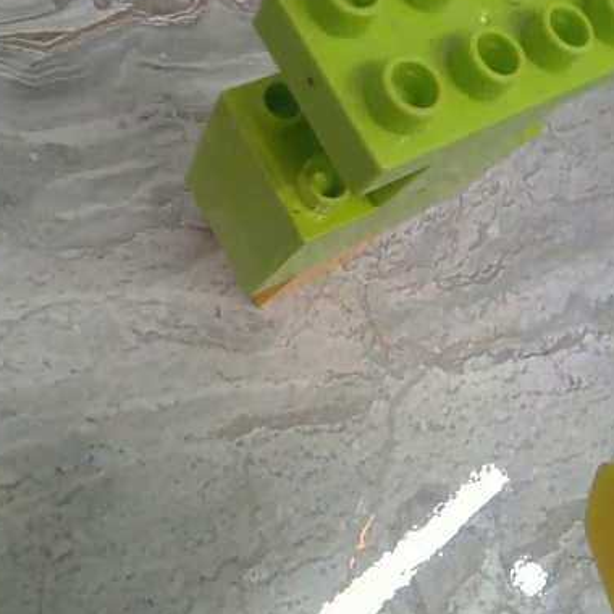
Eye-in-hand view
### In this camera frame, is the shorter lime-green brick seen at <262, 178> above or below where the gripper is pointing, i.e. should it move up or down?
up

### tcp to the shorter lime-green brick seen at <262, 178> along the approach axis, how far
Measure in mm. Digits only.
40

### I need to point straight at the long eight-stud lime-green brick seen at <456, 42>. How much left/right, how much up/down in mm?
right 26, up 60

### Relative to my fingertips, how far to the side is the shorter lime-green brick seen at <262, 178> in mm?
left 3

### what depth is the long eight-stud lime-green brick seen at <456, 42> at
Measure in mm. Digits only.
93

